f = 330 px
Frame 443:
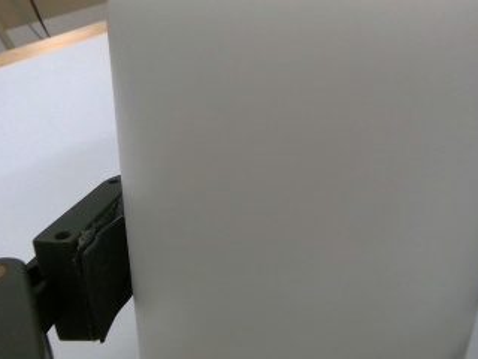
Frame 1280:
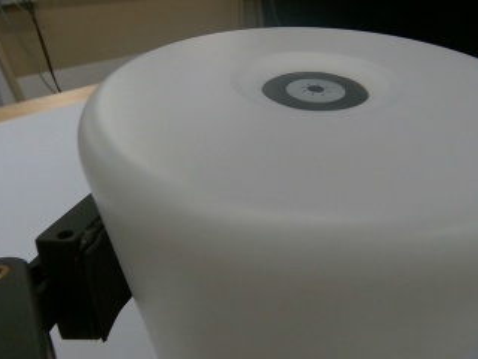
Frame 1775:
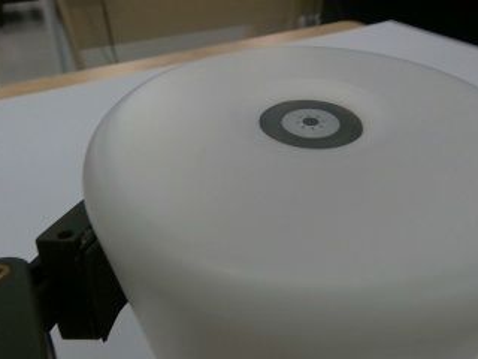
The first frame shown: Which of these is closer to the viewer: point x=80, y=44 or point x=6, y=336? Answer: point x=6, y=336
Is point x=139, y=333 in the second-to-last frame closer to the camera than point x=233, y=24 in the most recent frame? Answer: yep
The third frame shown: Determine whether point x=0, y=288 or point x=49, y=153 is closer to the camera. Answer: point x=0, y=288
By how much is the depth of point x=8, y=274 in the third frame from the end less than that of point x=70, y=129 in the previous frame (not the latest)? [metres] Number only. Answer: 0.270
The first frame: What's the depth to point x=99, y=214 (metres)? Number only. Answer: 0.076
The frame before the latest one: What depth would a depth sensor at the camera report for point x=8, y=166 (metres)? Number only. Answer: 0.287
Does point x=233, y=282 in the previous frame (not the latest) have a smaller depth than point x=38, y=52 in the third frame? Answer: yep
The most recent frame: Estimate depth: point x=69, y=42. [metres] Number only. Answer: 1.466
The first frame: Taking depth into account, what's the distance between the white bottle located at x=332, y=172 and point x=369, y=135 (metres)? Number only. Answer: 0.008
